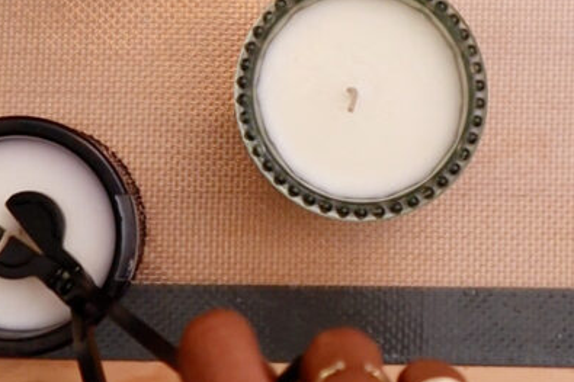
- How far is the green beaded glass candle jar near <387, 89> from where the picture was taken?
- 49.7 cm
